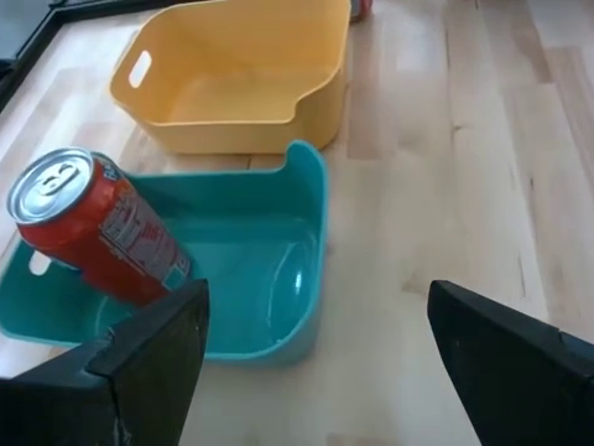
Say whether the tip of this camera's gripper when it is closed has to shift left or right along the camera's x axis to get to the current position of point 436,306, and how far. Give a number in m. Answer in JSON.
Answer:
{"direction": "right", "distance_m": 0.029}

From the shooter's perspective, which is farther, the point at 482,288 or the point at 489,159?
the point at 489,159

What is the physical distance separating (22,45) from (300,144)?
525 mm

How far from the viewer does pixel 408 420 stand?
0.235m

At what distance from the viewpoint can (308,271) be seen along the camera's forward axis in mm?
296

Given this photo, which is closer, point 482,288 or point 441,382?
point 441,382

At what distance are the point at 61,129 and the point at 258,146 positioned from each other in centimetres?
26.4

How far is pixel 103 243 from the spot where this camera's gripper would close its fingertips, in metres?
0.165

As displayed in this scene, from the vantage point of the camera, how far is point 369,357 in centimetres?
25.8

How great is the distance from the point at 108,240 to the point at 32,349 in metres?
0.153

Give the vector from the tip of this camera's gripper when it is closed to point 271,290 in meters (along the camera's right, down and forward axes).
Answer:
(-0.025, 0.029, 0.184)

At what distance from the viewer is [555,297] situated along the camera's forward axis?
25.9 cm

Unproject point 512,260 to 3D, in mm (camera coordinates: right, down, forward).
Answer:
(148, 26, 278)

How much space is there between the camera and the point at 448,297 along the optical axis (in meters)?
0.096

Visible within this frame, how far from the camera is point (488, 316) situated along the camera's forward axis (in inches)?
3.23

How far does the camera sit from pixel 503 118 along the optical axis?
34.9 cm

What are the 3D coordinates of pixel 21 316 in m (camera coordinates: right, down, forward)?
(-0.174, 0.059, 0.245)

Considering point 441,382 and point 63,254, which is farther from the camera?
point 441,382

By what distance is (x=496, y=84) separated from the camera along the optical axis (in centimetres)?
37.3

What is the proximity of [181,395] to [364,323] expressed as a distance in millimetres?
202

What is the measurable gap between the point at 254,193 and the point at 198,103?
0.180 metres

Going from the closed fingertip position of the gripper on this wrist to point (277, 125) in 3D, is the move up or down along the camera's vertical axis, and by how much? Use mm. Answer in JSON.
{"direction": "up", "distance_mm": 98}

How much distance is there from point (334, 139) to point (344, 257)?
4.83 inches

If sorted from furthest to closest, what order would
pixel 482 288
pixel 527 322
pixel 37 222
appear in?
pixel 482 288 > pixel 37 222 > pixel 527 322

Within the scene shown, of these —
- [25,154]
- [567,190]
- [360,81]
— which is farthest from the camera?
[25,154]

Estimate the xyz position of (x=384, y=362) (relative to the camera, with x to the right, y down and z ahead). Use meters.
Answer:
(0.055, 0.089, 0.255)

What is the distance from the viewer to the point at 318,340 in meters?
0.270
